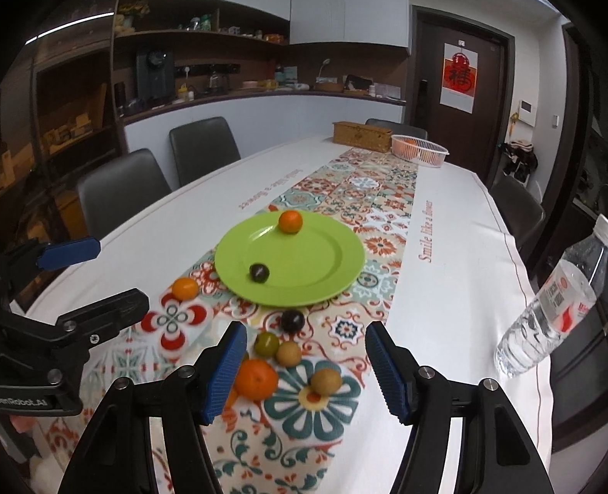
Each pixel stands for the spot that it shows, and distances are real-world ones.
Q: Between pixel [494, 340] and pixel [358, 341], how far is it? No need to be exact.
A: Approx. 0.21 m
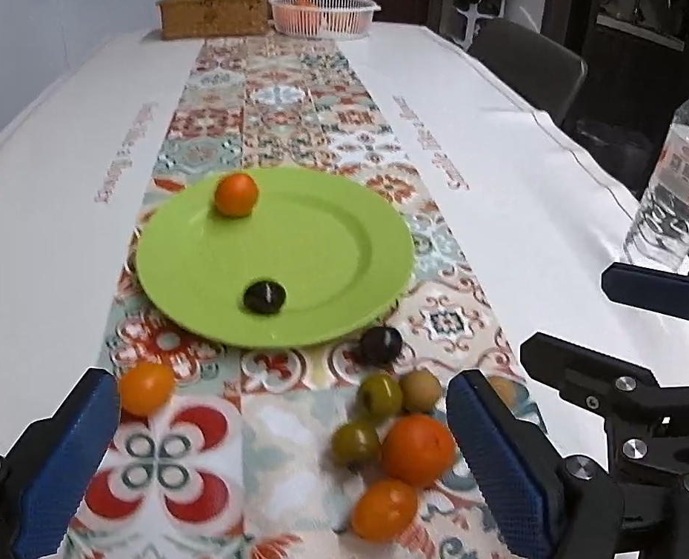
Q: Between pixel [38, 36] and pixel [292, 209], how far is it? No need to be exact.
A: Approx. 1.68 m
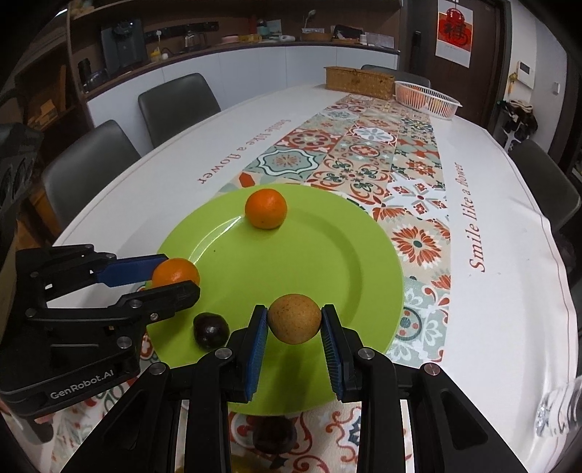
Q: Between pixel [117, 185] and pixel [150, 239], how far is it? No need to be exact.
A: Approx. 0.24 m
